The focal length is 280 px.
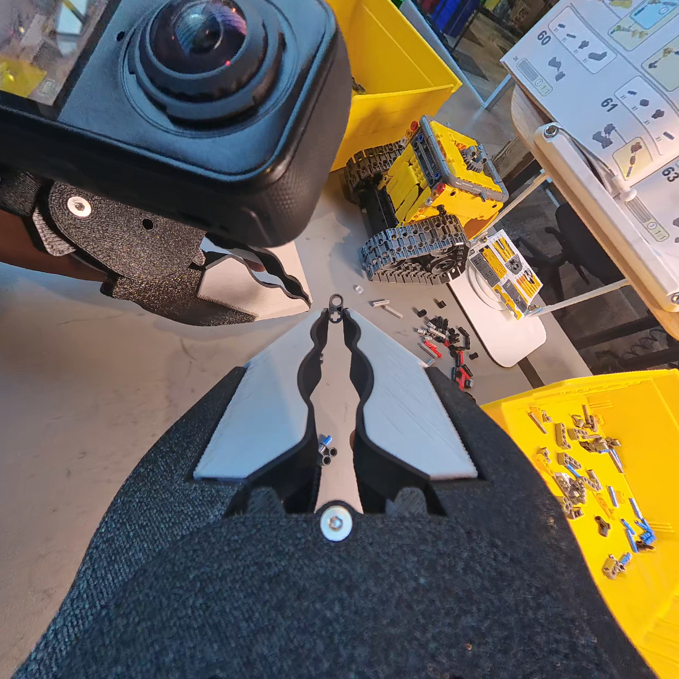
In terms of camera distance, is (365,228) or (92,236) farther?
(365,228)

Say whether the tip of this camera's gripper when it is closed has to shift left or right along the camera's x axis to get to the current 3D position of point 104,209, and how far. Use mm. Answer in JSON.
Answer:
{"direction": "left", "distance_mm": 77}

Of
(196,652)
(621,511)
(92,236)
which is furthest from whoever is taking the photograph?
(621,511)

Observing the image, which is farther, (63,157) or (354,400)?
(354,400)

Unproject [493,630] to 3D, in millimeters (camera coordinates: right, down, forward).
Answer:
(22, 41, 40)

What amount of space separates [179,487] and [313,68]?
0.277ft

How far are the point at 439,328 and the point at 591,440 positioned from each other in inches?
10.97

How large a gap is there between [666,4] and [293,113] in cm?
40.1

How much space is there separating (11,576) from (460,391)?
0.22m

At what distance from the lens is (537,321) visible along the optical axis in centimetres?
45.0

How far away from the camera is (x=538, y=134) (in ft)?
0.92

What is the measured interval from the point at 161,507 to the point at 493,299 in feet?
1.45

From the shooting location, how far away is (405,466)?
0.07 m

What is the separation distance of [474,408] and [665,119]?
340mm

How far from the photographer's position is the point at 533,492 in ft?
0.20

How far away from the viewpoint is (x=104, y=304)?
19.5cm

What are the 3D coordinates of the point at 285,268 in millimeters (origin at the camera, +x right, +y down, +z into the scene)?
(-34, -45, 179)

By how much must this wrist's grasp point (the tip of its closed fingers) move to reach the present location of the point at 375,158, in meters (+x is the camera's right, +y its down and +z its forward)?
(0.041, -0.194, 0.176)

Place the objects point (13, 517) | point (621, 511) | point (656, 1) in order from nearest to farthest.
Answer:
point (13, 517) → point (656, 1) → point (621, 511)

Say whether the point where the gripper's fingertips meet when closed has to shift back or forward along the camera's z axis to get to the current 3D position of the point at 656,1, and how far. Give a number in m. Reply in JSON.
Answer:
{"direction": "forward", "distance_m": 0.080}

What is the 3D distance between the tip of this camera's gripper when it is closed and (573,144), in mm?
295

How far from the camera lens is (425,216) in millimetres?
298

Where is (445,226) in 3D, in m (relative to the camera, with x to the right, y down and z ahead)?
(0.109, -0.117, 0.294)

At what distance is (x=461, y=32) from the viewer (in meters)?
3.46

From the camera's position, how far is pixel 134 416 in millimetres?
179

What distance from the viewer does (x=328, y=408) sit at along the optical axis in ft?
0.79
